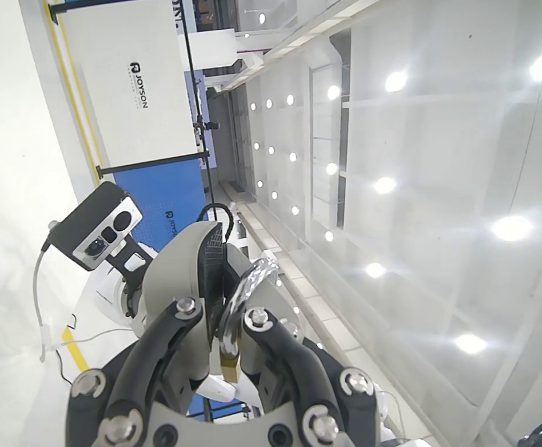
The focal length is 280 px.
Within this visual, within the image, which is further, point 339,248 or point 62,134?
point 339,248

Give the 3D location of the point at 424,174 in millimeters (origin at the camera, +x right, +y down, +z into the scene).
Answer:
(3461, -1093, 6752)

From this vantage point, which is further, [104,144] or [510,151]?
[510,151]

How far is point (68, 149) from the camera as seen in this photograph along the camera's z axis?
2.158 metres

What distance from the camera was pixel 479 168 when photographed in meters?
5.831

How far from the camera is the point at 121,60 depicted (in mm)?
2550

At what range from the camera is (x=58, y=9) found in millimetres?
2241

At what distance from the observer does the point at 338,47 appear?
8.598 metres

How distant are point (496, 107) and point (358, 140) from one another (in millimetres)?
3249

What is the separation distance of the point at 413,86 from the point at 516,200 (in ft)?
10.568

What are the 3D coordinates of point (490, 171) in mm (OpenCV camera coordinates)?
(4159, -973, 5670)

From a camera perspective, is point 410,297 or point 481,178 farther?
point 410,297

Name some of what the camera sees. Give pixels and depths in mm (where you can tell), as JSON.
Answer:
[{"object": "white panel", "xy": [131, 101], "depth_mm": 2692}, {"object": "padlock", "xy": [230, 367]}]

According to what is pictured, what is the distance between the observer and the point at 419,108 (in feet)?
21.918

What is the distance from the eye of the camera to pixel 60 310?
0.400 meters

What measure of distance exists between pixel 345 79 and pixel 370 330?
24.341ft

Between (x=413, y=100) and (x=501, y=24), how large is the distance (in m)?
1.987

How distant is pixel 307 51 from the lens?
9.322m
